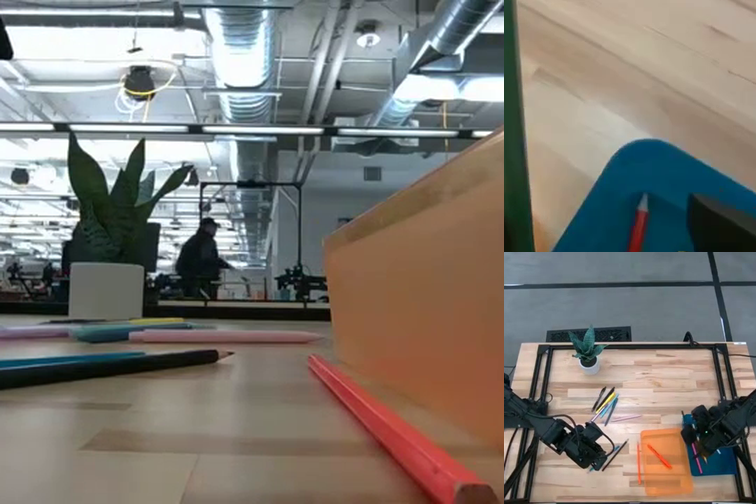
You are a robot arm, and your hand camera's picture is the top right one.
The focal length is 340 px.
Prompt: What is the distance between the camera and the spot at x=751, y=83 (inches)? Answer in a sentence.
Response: The spot at x=751, y=83 is at a depth of 9.3in.

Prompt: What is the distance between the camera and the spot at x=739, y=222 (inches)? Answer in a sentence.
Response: The spot at x=739, y=222 is at a depth of 3.3in.

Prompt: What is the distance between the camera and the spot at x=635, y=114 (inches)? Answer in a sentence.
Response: The spot at x=635, y=114 is at a depth of 8.9in.

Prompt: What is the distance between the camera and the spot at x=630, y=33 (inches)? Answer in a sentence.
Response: The spot at x=630, y=33 is at a depth of 9.7in.

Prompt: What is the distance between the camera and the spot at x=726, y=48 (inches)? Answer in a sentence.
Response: The spot at x=726, y=48 is at a depth of 9.6in.

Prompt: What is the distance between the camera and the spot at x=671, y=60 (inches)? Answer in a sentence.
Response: The spot at x=671, y=60 is at a depth of 9.4in.

